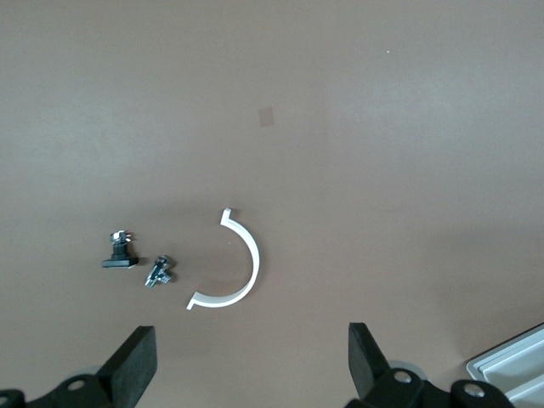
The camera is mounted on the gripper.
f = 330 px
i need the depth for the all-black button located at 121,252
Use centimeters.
Around 57.4 centimeters
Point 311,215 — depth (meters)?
Around 0.560 meters
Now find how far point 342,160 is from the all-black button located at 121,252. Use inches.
Around 16.2 inches
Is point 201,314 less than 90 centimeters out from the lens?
Yep
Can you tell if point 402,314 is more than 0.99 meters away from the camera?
Nope
